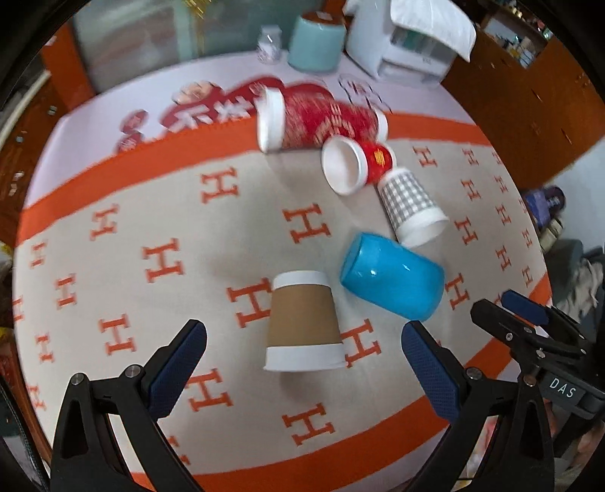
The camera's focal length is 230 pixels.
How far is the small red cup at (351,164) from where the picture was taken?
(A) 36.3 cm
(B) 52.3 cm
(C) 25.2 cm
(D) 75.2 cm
C
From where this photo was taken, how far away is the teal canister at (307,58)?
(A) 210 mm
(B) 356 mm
B
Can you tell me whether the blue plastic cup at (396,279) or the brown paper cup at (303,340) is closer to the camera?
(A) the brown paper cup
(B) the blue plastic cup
A
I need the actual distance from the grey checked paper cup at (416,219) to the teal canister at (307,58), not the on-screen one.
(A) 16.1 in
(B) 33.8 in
A
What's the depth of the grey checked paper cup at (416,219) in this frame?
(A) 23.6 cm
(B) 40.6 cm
A
